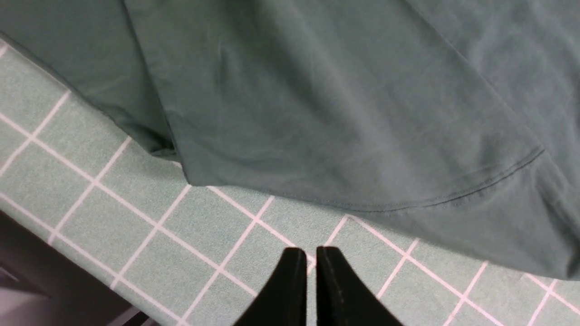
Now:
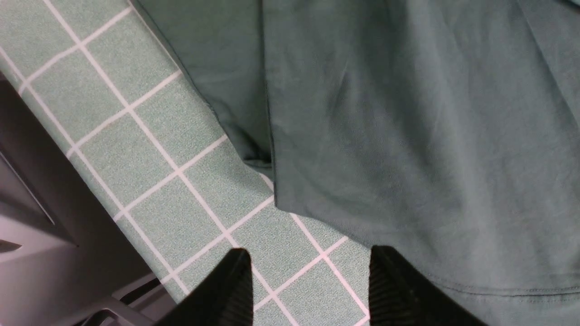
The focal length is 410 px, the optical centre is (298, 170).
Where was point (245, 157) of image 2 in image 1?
[152, 150]
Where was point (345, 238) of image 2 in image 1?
[271, 198]
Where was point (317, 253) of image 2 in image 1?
[250, 219]
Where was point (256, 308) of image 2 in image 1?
[208, 286]
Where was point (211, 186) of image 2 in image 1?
[130, 186]
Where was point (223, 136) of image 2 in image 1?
[127, 138]
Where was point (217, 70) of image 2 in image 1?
[103, 79]
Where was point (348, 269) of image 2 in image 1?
[283, 225]
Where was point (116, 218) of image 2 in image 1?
[50, 241]
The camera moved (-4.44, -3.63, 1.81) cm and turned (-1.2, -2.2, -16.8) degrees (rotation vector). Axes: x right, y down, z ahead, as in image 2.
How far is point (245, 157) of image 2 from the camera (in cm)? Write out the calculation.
Same point in image 1: (152, 150)
Lens distortion: small
Without the rotation = (152, 150) rotated by (1.2, 2.2, 16.8) degrees = (182, 103)
Shift in x = 182 - 245 = -63 px
Pixels from centre = 182 - 298 = -116 px
Depth = (focal length * move right - pixels from centre * move ahead) / shift = (410 * (-4.44) - (-116) * 1.81) / (-63) = (-1820.4 - (-209.96)) / (-63) = -1610.44 / (-63) = 25.6 cm
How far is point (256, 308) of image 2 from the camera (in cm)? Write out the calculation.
Same point in image 1: (208, 286)
Lens distortion: small
Without the rotation = (208, 286) rotated by (1.2, 2.2, 16.8) degrees = (197, 248)
Shift in y = 248 - 308 = -60 px
Pixels from centre = 248 - 170 = 78 px
Depth = (focal length * move down - pixels from centre * move ahead) / shift = (410 * (-3.63) - 78 * 1.81) / (-60) = (-1488.3 - 141.18) / (-60) = -1629.48 / (-60) = 27.2 cm
